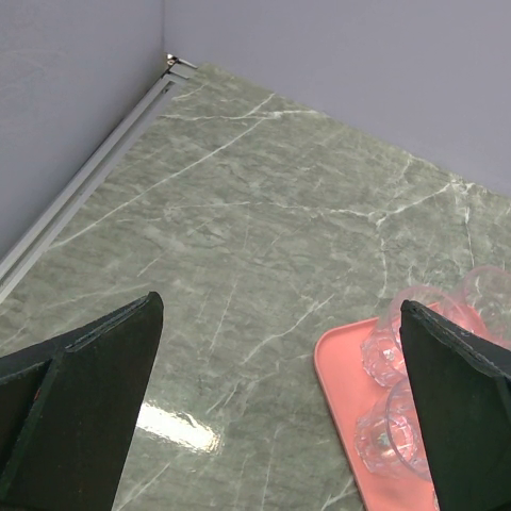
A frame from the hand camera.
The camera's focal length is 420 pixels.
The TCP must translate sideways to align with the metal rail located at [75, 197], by 249 millimetres left.
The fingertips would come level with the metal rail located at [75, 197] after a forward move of 267 millimetres.
